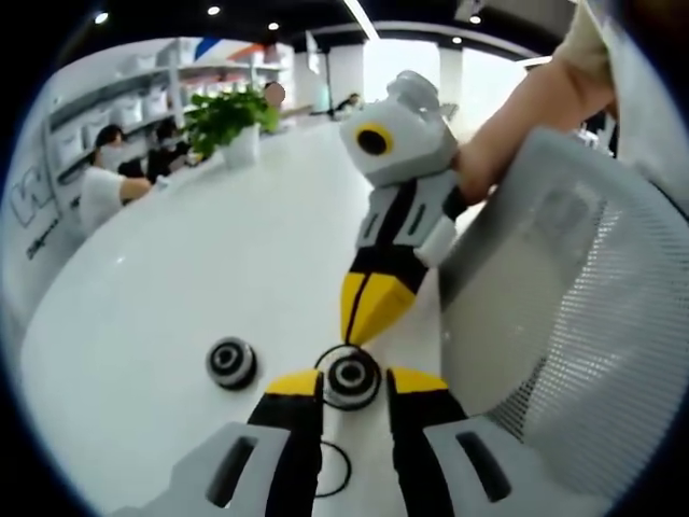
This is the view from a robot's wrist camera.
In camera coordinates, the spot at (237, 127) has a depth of 56 cm.
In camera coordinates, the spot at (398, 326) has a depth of 19 cm.
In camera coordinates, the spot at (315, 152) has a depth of 68 cm.
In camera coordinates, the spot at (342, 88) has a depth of 400 cm.
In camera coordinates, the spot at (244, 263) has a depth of 26 cm.
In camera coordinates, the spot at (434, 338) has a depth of 18 cm.
